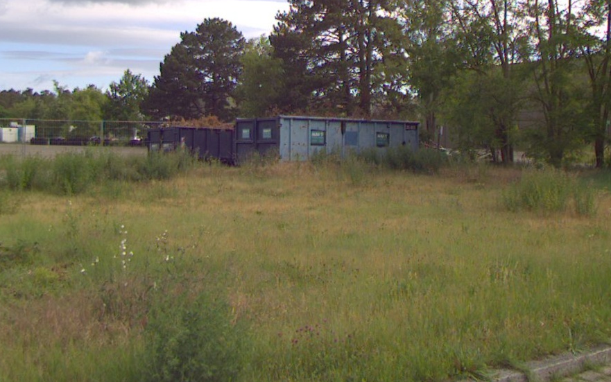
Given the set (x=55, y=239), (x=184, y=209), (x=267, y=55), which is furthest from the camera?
(x=267, y=55)

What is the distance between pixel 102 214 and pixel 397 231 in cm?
453

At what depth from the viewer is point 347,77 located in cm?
5950

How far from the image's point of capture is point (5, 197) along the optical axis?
1283cm

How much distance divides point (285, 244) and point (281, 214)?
2.74 metres

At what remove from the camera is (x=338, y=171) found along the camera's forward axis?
57.3 feet

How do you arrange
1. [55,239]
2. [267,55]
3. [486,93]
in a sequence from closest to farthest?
1. [55,239]
2. [486,93]
3. [267,55]

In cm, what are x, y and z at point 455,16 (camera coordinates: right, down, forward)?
(538, -607, 2487)

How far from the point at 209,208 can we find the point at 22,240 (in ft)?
13.7

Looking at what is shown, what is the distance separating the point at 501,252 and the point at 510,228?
9.60 ft

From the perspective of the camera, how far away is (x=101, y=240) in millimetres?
7936

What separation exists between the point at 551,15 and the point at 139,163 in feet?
42.5

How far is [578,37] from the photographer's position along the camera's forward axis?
18309 mm

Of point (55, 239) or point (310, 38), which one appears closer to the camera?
point (55, 239)

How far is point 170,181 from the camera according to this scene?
15.0 m

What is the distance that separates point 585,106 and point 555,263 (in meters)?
13.9

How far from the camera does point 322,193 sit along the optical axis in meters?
14.9

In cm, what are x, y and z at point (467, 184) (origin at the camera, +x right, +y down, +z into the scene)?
(384, -19, 1684)

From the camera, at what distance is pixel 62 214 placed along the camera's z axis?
33.4ft

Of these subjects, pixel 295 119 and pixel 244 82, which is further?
pixel 244 82

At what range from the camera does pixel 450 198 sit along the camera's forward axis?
14155 mm

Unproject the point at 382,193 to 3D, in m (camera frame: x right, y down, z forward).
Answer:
(1.64, 0.04, 15.03)

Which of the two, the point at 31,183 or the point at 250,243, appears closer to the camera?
the point at 250,243
